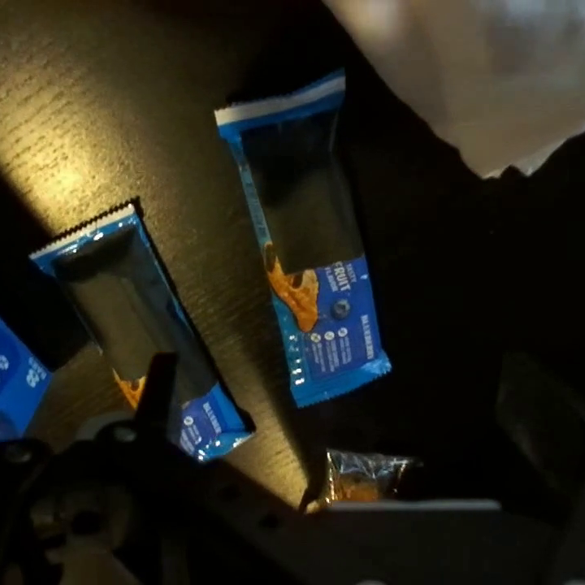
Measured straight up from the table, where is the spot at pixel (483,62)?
29 millimetres
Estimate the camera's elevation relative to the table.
248 millimetres
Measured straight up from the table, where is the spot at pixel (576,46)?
40 millimetres
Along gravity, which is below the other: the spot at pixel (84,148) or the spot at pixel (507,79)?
The spot at pixel (84,148)
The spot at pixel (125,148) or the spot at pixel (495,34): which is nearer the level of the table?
The spot at pixel (125,148)
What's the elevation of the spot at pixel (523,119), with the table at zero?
28 millimetres
